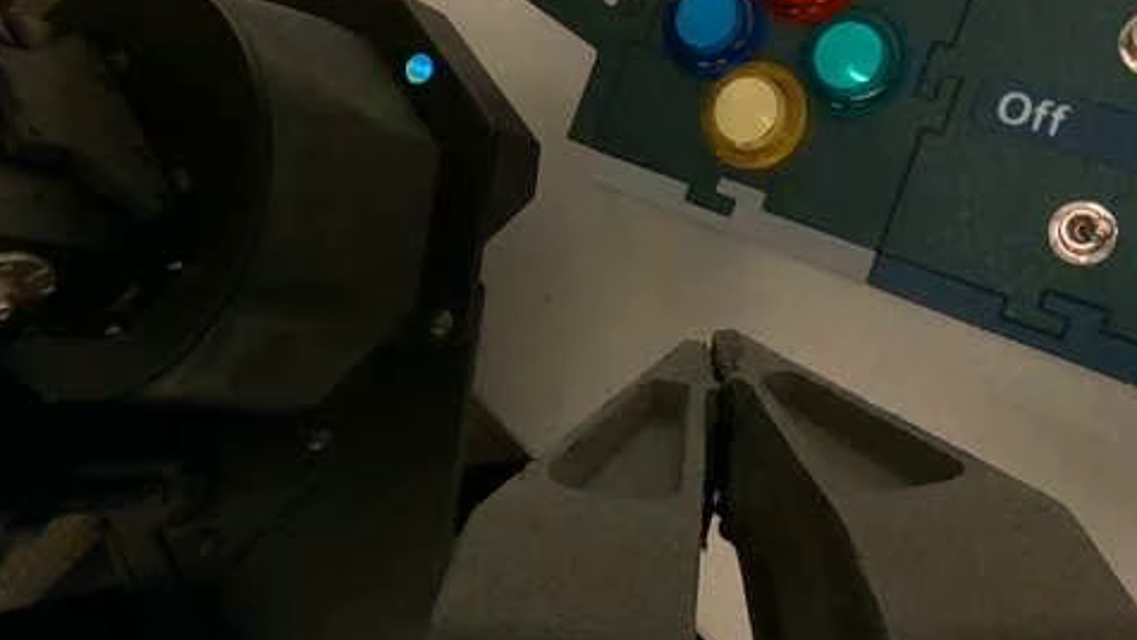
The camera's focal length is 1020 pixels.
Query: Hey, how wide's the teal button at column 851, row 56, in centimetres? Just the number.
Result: 2.4
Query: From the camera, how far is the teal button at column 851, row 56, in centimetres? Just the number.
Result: 29.2
